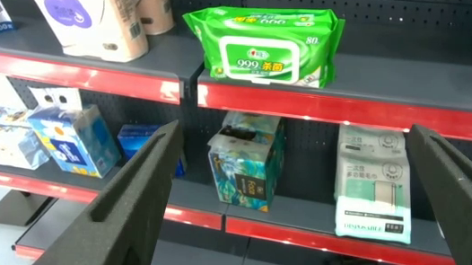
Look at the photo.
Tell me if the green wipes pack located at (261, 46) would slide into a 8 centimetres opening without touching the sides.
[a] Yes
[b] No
[b] No

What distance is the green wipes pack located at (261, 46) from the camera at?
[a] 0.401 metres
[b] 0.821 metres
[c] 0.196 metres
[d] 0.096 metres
[a] 0.401 metres

